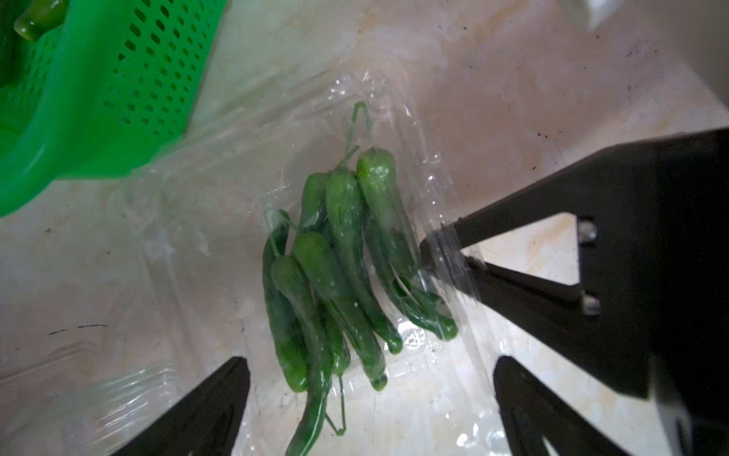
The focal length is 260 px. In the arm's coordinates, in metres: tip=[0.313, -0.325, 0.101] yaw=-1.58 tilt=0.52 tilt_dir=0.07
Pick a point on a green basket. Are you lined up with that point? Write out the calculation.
Green basket: at (97, 98)
Going straight down, the gripper lands at: (369, 329)
Error right in the image ≈ -0.123 m
Error up in the image ≈ 0.106 m
Image right, in the arm's axes = (cos(yaw), sin(yaw)) = (cos(-1.58), sin(-1.58)) = (-0.009, -1.000)
Image up, in the arm's axes = (-sin(yaw), cos(yaw)) = (1.000, -0.009)
Move = error right * image right + error up * image up = -0.123 * (-0.009, -1.000) + 0.106 * (1.000, -0.009) = (0.107, 0.122) m
Goal = tip + move = (0.313, -0.325) + (0.107, 0.122) = (0.420, -0.203) m
Distance to move = sqrt(0.107^2 + 0.122^2) = 0.162 m
Lined up (within 0.02 m)? 0.162 >= 0.02, so no
